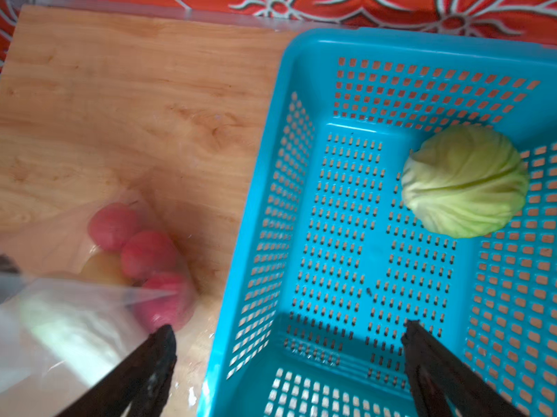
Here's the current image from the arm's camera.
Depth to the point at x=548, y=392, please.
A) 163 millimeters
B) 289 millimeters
A

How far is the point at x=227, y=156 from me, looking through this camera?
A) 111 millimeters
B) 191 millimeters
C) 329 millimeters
C

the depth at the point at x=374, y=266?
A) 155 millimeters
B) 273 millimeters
B

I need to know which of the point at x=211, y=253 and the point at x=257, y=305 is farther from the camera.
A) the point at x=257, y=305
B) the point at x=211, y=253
B

